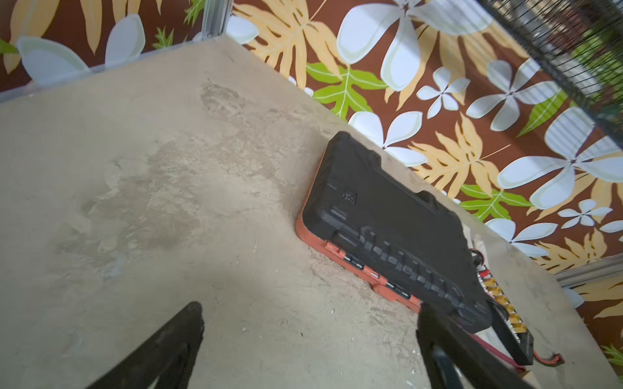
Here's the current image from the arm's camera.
Distance between end-effector fingertips and the black case at (388, 222)? I need it in metres. Round it.
=> Distance from the fingertips to the black case at (388, 222): 0.20 m.
